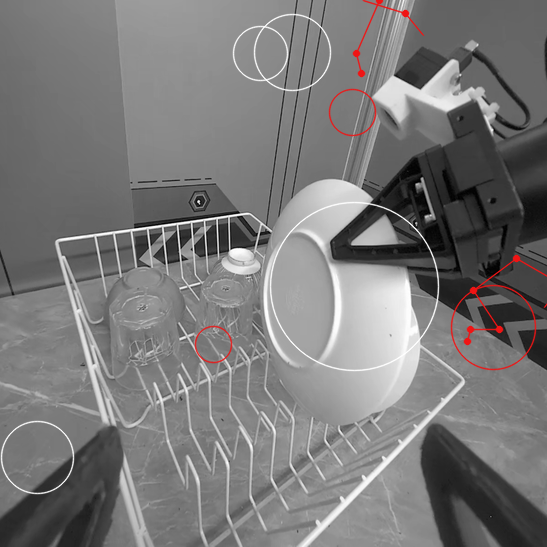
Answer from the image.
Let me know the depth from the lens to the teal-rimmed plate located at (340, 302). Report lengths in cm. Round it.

23 centimeters

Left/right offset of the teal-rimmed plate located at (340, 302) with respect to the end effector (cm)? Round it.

right 5 centimeters

